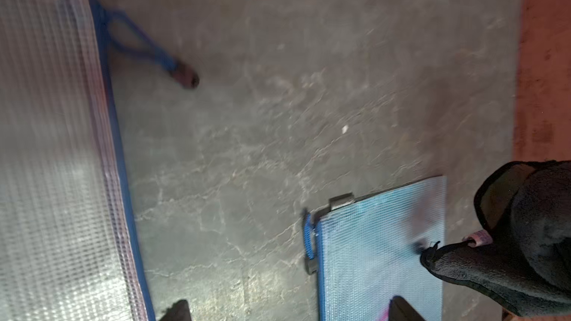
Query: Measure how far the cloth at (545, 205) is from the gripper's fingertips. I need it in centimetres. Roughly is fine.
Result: Roughly 26cm.
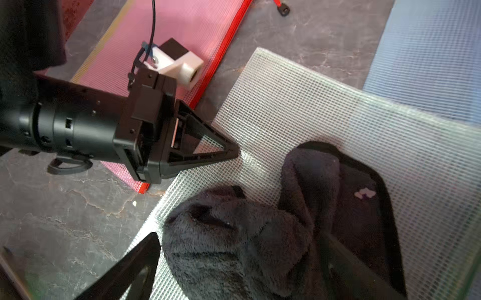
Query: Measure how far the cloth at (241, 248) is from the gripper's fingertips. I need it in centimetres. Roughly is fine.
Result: Roughly 5cm.
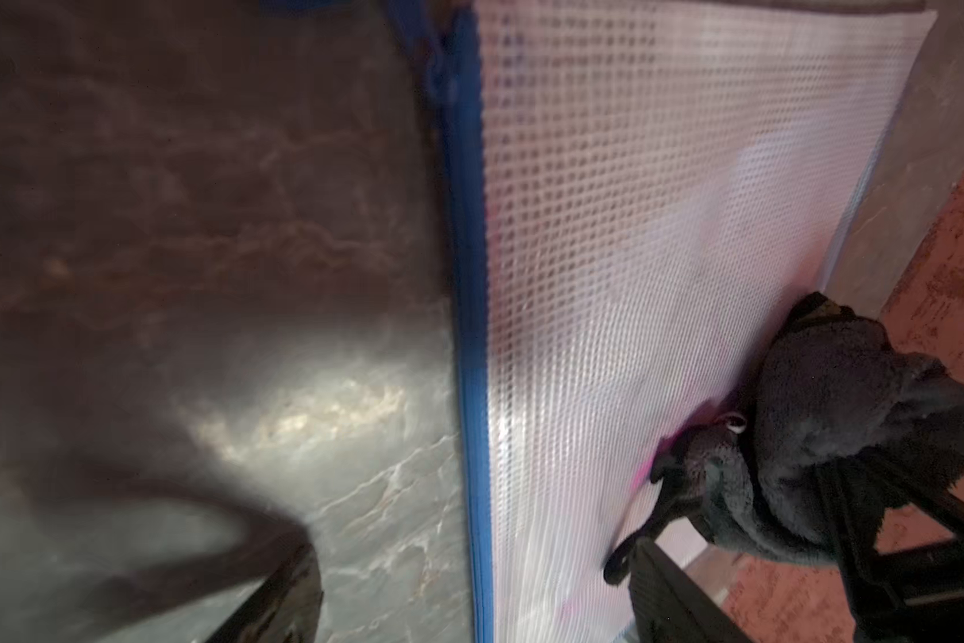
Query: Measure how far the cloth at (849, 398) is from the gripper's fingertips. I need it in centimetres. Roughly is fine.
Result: Roughly 19cm.
